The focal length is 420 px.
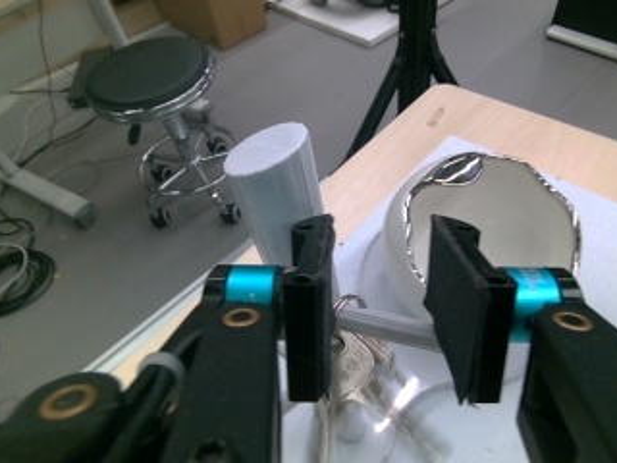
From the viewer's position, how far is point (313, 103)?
1657 millimetres

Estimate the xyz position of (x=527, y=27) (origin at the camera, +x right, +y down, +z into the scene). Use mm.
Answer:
(1001, -930, 1825)

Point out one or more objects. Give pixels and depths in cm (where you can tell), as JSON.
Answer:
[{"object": "post", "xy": [272, 190]}, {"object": "grey side peg", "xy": [382, 326], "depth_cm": 10.6}]

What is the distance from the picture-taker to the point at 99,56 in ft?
6.660

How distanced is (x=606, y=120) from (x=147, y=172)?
1564 mm

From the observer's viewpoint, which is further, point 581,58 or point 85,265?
point 581,58

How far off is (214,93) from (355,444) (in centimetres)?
173.3

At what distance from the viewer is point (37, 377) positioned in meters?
1.090

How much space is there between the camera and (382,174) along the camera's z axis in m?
0.473

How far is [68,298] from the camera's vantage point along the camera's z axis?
48.31 inches

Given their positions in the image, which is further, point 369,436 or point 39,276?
point 39,276

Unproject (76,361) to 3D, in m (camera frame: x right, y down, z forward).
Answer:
(-0.584, 0.329, 1.101)

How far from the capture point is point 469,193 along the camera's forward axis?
30.6 cm

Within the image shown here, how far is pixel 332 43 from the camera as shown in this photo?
1.933 m

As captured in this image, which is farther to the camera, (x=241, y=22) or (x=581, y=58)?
(x=241, y=22)

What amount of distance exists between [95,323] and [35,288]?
23.8cm

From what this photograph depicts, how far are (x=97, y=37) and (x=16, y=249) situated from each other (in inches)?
32.43

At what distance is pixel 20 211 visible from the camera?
4.858ft
